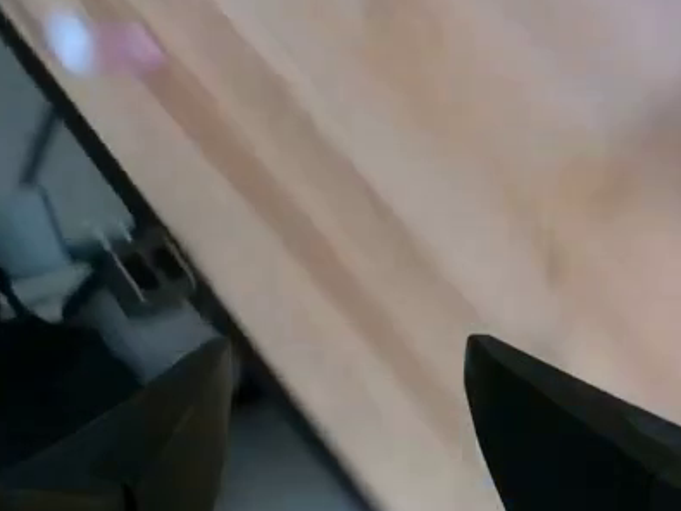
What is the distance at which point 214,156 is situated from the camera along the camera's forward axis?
0.38m

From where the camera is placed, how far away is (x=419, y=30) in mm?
287

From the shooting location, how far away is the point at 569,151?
0.857 feet

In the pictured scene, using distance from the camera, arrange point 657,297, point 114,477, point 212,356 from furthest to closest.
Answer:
point 657,297 → point 212,356 → point 114,477

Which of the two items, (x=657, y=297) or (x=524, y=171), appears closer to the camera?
(x=657, y=297)

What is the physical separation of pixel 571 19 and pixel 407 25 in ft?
0.26

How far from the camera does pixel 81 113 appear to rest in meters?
0.45

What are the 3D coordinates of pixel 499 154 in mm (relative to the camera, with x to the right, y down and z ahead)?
(76, -49, 278)

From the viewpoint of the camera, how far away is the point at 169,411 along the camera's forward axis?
2.87 inches

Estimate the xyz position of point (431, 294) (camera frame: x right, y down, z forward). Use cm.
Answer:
(4.9, 2.1, 31.0)

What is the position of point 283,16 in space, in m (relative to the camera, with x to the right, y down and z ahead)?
(-0.033, -0.139, 0.328)

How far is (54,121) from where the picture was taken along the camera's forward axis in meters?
0.46

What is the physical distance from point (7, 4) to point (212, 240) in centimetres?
30.1

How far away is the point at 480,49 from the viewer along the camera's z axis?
0.27 m

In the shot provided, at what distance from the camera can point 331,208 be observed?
33.4cm

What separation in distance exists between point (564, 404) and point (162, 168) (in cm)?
37.6

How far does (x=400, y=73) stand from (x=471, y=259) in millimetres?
103

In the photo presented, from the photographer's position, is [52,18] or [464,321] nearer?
[464,321]

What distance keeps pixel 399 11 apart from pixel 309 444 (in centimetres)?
27.2

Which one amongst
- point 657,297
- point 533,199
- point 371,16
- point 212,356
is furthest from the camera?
point 371,16

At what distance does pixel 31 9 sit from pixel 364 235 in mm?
359

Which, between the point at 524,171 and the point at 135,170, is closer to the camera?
the point at 524,171

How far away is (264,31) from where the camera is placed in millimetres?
337
